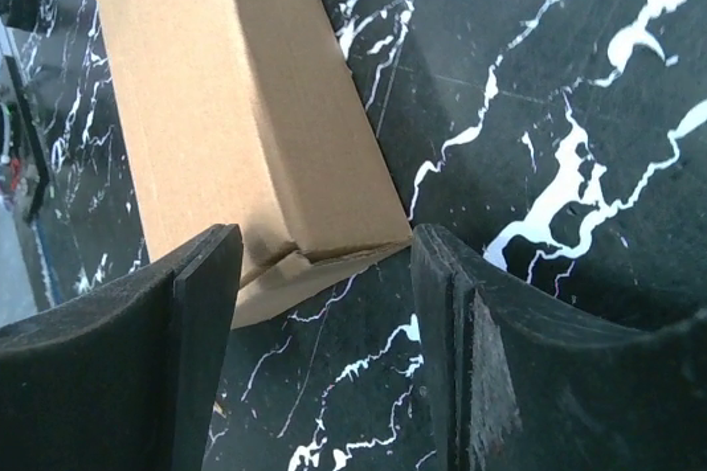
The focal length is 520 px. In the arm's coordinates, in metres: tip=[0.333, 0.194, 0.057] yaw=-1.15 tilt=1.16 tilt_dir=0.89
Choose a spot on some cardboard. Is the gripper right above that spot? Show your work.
Cardboard: at (246, 127)
Going straight down, the gripper lands at: (323, 234)
Error right in the image ≈ -0.023 m
Error up in the image ≈ 0.032 m
Image right, in the arm's axes = (cos(yaw), sin(yaw)) = (cos(-1.15), sin(-1.15)) = (0.408, -0.913)
Image up, in the arm's axes = (-sin(yaw), cos(yaw)) = (0.913, 0.408)
Move = error right × image right + error up × image up = -0.023 × (0.408, -0.913) + 0.032 × (0.913, 0.408) = (0.020, 0.034) m
Target = tip + move = (0.333, 0.194) + (0.020, 0.034) = (0.353, 0.228) m
Distance to move = √(0.020² + 0.034²) = 0.039 m
Lined up (within 0.02 m)? 0.039 ≥ 0.02, so no
